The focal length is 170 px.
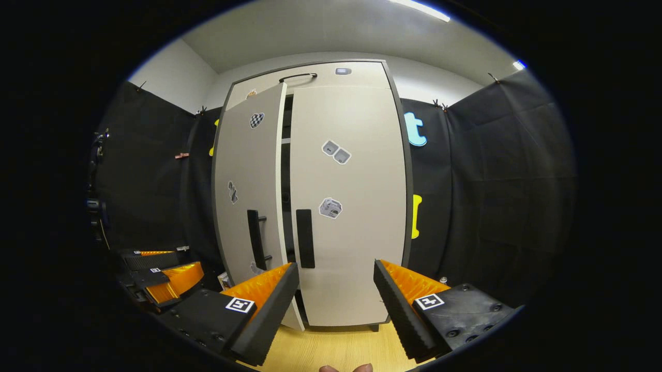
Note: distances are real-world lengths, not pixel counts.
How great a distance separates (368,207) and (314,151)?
0.173m

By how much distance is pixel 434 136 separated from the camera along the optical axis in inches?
35.03

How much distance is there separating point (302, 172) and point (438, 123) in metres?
1.101

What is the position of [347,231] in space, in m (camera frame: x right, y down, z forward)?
(0.033, 0.095, 0.327)

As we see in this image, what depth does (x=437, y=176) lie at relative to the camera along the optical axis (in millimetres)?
875

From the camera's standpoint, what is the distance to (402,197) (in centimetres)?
32.8

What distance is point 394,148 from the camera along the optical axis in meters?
0.330

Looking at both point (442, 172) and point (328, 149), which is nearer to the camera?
point (328, 149)

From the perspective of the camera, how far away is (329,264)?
12.88 inches

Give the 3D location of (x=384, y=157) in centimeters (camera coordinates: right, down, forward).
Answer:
(11.0, -7.9, 33.0)

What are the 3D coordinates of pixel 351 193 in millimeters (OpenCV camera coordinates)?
(39, 7, 329)

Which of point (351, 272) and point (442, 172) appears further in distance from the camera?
point (442, 172)

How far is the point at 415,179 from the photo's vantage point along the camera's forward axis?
885mm

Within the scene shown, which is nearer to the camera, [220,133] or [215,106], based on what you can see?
[220,133]

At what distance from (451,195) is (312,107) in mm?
1000

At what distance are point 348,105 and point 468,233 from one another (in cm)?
98.7

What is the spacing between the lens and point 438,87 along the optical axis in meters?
0.920

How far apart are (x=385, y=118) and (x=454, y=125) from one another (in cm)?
92.5

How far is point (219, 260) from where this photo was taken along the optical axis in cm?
77.9

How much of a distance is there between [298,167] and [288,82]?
0.300 m

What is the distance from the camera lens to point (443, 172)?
873 millimetres
